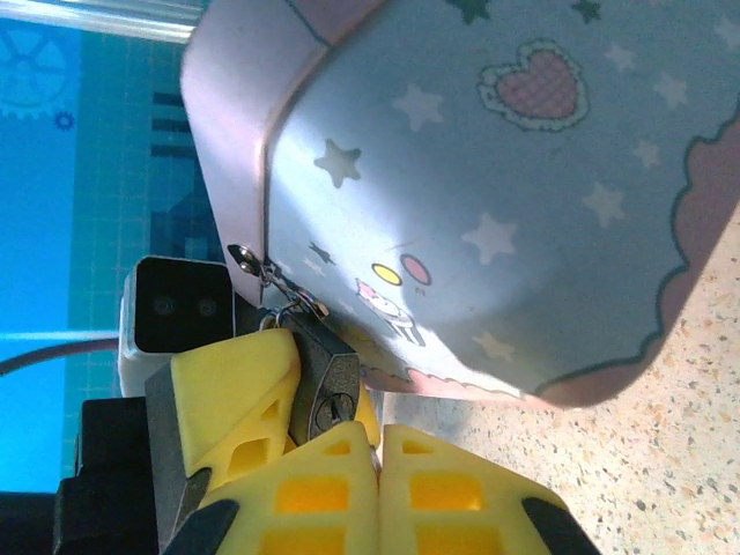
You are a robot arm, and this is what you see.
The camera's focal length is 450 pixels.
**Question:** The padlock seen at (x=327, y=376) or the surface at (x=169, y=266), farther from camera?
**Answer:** The surface at (x=169, y=266)

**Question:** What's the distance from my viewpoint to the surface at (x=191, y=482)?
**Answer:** 105 mm

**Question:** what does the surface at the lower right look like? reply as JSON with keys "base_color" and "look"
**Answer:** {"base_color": "off-white", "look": "speckled with small brown and grey flecks"}

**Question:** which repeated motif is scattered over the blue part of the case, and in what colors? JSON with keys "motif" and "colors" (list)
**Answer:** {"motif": "stars", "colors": ["white", "grey"]}

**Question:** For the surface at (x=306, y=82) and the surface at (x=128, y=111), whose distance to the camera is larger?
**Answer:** The surface at (x=128, y=111)

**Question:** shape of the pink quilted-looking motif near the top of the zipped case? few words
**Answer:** a heart

